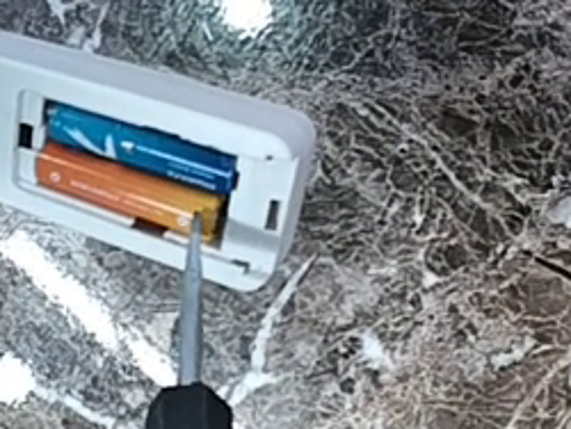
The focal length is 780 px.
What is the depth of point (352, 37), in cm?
27.1
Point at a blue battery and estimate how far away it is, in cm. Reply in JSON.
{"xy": [161, 154], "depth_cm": 15.8}
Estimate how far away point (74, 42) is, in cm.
31.8
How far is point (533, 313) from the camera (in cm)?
23.7
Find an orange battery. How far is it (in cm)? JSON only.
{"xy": [83, 176], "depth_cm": 16.7}
